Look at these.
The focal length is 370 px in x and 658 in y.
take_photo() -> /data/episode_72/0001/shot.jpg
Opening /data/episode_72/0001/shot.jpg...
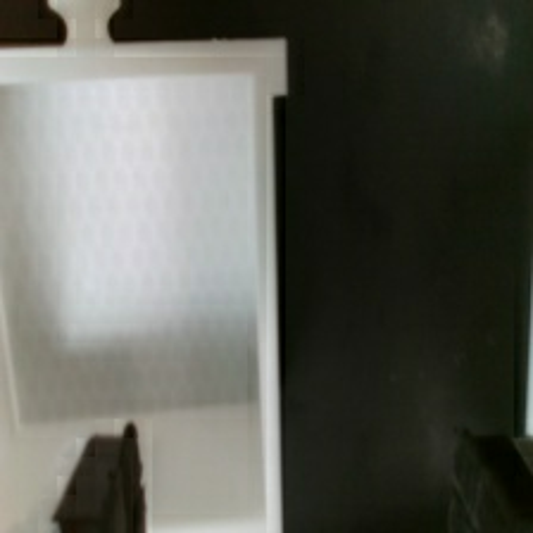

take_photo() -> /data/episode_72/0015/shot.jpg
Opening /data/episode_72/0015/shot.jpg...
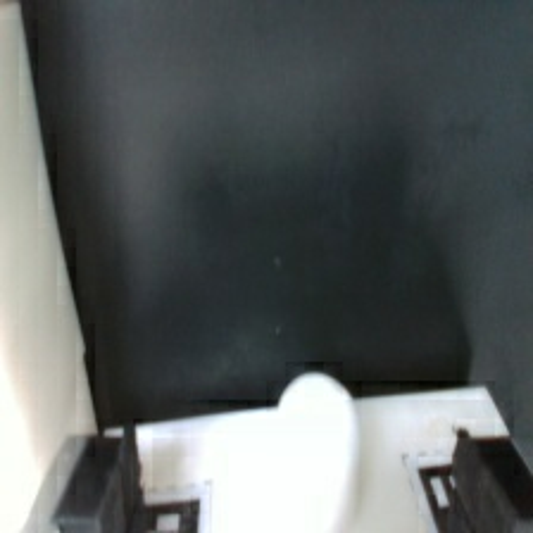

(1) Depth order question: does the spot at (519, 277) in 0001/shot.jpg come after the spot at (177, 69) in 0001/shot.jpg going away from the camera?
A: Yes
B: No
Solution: A
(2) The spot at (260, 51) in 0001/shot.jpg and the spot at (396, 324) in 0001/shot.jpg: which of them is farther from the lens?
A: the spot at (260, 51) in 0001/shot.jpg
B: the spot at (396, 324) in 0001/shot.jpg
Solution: B
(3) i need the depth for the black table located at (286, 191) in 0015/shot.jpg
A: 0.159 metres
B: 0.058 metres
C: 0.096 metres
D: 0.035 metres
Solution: C
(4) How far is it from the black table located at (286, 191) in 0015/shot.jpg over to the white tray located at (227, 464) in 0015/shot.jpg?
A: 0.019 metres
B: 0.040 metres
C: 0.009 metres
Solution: B
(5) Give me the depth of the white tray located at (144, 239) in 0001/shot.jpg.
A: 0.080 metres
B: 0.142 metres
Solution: B
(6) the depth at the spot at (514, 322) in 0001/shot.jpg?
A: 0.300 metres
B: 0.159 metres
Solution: B
